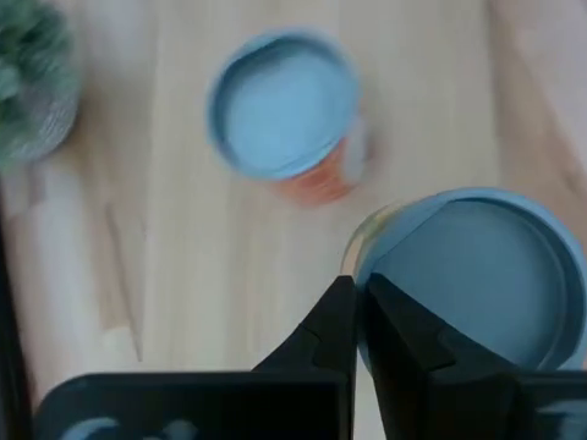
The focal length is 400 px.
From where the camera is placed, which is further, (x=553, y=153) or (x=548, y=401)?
(x=553, y=153)

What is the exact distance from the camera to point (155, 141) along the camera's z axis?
0.244 meters

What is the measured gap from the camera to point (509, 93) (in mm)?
227

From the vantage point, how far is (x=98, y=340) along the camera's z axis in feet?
0.943

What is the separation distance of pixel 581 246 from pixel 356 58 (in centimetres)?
16.0

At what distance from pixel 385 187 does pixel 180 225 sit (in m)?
0.117

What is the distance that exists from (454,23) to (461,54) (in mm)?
18

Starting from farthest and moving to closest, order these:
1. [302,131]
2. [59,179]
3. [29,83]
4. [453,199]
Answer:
[59,179], [29,83], [302,131], [453,199]

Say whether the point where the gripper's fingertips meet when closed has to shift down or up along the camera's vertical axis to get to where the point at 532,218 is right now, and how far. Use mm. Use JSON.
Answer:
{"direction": "up", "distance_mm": 21}

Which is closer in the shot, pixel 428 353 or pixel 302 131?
pixel 428 353

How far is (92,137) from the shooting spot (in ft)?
1.044

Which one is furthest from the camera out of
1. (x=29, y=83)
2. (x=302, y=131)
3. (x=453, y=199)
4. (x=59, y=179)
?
(x=59, y=179)

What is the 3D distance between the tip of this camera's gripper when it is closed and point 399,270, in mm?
14

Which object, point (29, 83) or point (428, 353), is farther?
point (29, 83)

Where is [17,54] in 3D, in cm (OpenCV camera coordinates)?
(-16.2, -9.7, 24.5)

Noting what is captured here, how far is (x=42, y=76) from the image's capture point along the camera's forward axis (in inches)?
10.27

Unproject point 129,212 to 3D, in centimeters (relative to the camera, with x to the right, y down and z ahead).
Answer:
(-11.8, -0.6, 29.6)

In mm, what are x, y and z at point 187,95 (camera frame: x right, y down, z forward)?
(-63, -74, 242)

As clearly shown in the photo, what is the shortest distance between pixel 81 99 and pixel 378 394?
1.094 feet

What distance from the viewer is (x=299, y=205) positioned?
21.0 cm

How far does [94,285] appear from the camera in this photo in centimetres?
29.6

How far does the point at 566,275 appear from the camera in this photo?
10.7 centimetres

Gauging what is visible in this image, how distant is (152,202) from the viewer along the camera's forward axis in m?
0.238

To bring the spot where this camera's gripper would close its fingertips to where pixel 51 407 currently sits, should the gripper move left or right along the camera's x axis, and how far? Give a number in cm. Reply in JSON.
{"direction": "left", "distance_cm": 4.0}

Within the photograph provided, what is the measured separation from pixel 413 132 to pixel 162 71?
158 millimetres

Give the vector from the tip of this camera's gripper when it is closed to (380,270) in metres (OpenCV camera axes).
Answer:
(0.007, -0.006, 0.005)

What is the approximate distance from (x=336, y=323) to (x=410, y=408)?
1.9cm
